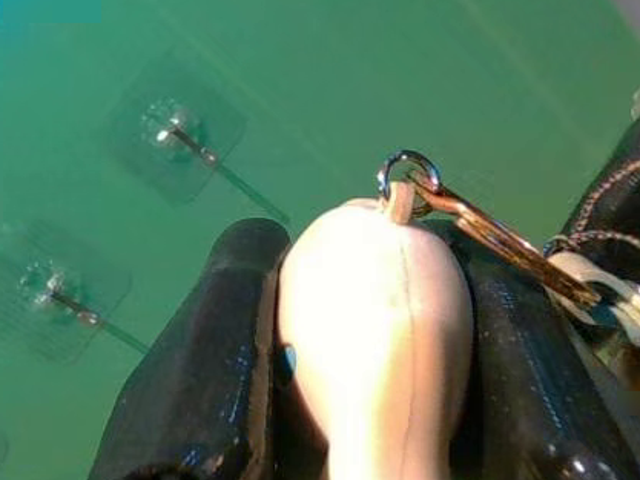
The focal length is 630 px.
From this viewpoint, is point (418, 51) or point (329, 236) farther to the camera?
point (418, 51)

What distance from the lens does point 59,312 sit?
291 mm

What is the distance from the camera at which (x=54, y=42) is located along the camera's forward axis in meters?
0.268

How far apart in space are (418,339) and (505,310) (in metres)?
0.012

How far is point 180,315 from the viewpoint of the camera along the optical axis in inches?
2.74

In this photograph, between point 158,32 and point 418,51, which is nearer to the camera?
point 158,32

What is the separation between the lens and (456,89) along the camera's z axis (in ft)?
1.184

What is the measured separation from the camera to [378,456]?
6.3 cm

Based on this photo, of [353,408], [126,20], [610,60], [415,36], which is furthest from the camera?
[610,60]

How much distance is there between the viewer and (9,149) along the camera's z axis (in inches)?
10.60

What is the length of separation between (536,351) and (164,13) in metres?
0.268

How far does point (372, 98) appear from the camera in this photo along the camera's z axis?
339 mm

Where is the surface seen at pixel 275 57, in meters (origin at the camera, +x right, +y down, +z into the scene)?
(-0.023, -0.093, 0.312)

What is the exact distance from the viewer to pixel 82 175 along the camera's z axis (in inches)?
11.17

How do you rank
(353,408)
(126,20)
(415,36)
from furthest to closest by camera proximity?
1. (415,36)
2. (126,20)
3. (353,408)

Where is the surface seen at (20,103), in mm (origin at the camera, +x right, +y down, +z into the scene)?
(-133, -61, 267)

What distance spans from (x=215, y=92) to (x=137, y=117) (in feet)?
0.132

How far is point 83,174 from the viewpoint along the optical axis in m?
0.284

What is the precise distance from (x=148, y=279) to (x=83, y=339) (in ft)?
0.134

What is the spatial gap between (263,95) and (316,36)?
44mm

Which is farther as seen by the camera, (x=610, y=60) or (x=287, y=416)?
(x=610, y=60)

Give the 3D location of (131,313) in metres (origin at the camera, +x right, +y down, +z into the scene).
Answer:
(-0.093, 0.036, 0.305)
